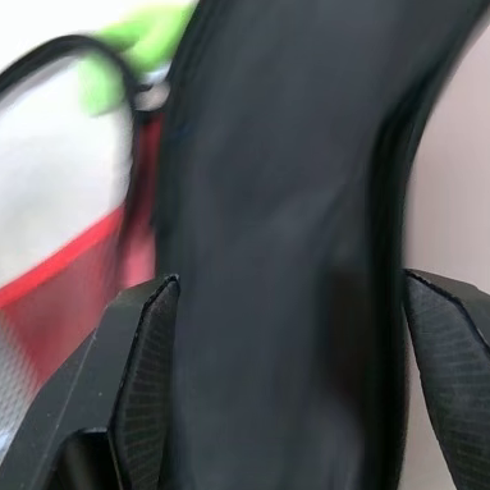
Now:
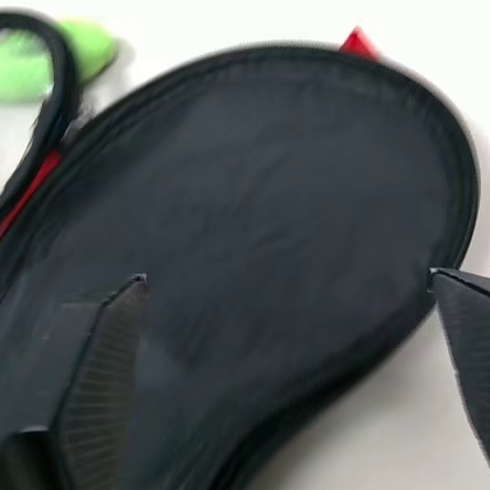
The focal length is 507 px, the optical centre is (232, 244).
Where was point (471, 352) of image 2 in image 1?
on the gripper
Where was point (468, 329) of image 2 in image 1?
on the gripper
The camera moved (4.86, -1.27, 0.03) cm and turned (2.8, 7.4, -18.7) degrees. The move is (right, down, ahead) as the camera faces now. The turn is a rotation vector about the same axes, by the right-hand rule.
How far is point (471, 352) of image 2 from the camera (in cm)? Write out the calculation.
Same point in image 1: it moves with the camera, so can't triangulate
Depth by eye ~ 8.8 cm
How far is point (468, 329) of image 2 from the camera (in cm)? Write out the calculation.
Same point in image 1: it moves with the camera, so can't triangulate
Depth by eye ~ 8.9 cm
